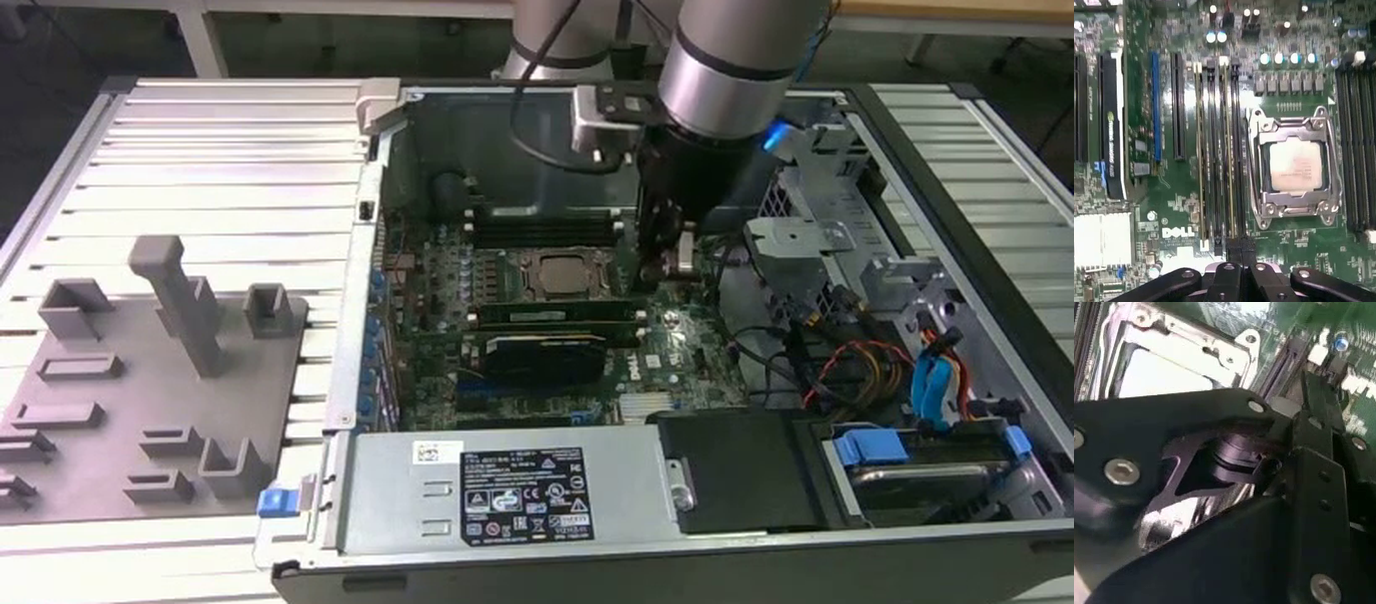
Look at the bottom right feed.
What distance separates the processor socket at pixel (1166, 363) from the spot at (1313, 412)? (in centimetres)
Approximately 9.8 cm.
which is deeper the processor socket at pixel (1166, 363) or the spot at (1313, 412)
The processor socket at pixel (1166, 363).
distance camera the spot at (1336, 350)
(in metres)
The spot at (1336, 350) sits about 0.175 m away.
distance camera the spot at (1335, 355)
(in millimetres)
It's roughly 172 mm from the lens.
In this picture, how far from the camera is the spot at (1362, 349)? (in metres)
I'd say 0.183 m.
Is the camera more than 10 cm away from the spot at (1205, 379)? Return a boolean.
true
